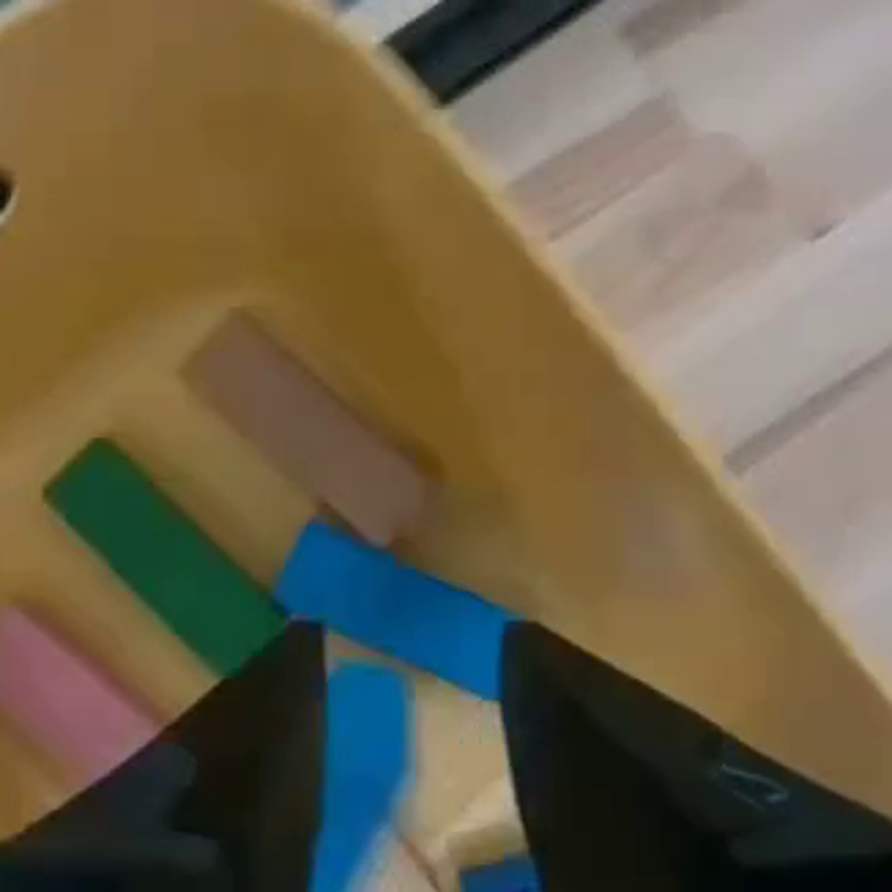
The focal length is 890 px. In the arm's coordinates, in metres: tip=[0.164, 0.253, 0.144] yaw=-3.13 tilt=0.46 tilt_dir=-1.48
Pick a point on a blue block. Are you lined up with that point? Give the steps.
Blue block: pixel (403, 614)
Going straight down, the gripper lands at: (395, 624)
Error right in the image ≈ 0.002 m
Error up in the image ≈ 0.002 m
Image right, in the arm's axes = (cos(yaw), sin(yaw)) = (cos(-3.13), sin(-3.13)) = (-1.000, -0.012)
Image up, in the arm's axes = (-sin(yaw), cos(yaw)) = (0.012, -1.000)
Move = error right · image right + error up · image up = 0.002 · (-1.000, -0.012) + 0.002 · (0.012, -1.000) = (-0.002, -0.002) m
New position = tip + move = (0.164, 0.253) + (-0.002, -0.002) = (0.162, 0.251) m
Length of the move = √((-0.002)² + (-0.002)²) = 0.003 m
Lined up (within 0.02 m)? 0.003 < 0.02, so yes
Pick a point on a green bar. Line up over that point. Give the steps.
Green bar: pixel (143, 534)
Going straight down, the gripper lands at: (395, 624)
Error right in the image ≈ -0.071 m
Error up in the image ≈ 0.025 m
Image right, in the arm's axes = (cos(yaw), sin(yaw)) = (cos(-3.13), sin(-3.13)) = (-1.000, -0.012)
Image up, in the arm's axes = (-sin(yaw), cos(yaw)) = (0.012, -1.000)
Move = error right · image right + error up · image up = -0.071 · (-1.000, -0.012) + 0.025 · (0.012, -1.000) = (0.071, -0.024) m
New position = tip + move = (0.164, 0.253) + (0.071, -0.024) = (0.235, 0.229) m
Length of the move = √(0.071² + (-0.024)²) = 0.075 m
Lined up to begin with (within 0.02 m)? 0.075 ≥ 0.02, so no
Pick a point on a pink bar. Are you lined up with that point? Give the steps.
Pink bar: pixel (34, 674)
Going straight down, the gripper lands at: (395, 624)
Error right in the image ≈ -0.102 m
Error up in the image ≈ -0.015 m
Image right, in the arm's axes = (cos(yaw), sin(yaw)) = (cos(-3.13), sin(-3.13)) = (-1.000, -0.012)
Image up, in the arm's axes = (-sin(yaw), cos(yaw)) = (0.012, -1.000)
Move = error right · image right + error up · image up = -0.102 · (-1.000, -0.012) + (-0.015) · (0.012, -1.000) = (0.102, 0.016) m
New position = tip + move = (0.164, 0.253) + (0.102, 0.016) = (0.266, 0.269) m
Length of the move = √(0.102² + 0.016²) = 0.103 m
Lined up (within 0.02 m)? 0.103 ≥ 0.02, so no
